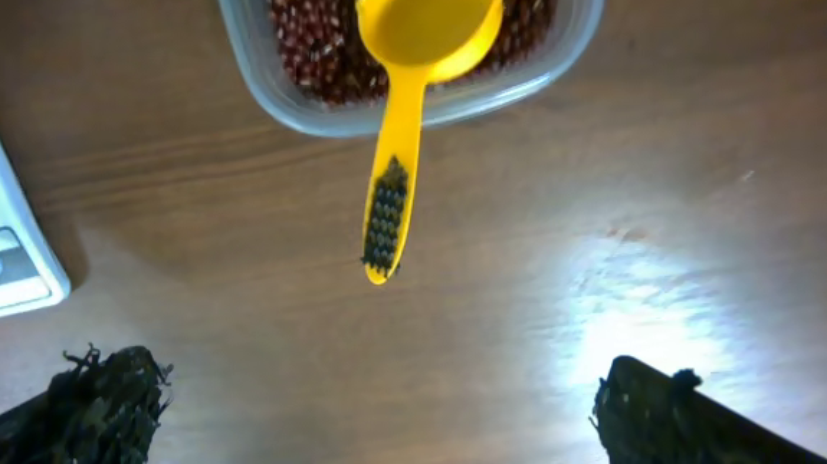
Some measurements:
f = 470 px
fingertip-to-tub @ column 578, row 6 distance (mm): 180
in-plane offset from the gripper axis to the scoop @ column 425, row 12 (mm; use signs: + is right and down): [18, -63]
